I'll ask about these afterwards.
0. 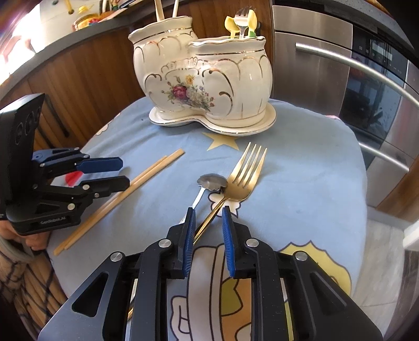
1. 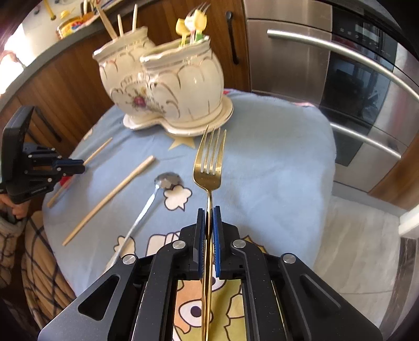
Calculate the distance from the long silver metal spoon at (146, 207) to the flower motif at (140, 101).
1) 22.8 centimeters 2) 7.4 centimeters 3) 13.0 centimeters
3)
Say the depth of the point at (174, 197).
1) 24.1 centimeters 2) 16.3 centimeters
2)
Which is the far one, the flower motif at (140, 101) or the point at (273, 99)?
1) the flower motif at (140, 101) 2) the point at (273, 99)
2)
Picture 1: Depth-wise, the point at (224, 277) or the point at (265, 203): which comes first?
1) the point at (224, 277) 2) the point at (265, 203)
1)
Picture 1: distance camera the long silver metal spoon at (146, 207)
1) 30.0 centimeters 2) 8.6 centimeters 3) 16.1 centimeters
3)
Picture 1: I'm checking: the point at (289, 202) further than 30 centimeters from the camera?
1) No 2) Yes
1)
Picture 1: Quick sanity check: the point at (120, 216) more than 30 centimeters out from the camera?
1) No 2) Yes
1)
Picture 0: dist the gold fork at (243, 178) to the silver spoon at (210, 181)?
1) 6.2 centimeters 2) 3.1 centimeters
2)
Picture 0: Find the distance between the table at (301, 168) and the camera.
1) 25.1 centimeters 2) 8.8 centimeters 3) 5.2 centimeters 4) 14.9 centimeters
4)
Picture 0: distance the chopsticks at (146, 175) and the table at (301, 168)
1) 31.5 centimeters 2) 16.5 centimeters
2)
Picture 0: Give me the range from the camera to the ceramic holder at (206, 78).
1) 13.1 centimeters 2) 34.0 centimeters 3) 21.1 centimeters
1)
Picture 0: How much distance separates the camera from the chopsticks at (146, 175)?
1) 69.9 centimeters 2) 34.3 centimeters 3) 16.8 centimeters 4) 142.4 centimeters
3)
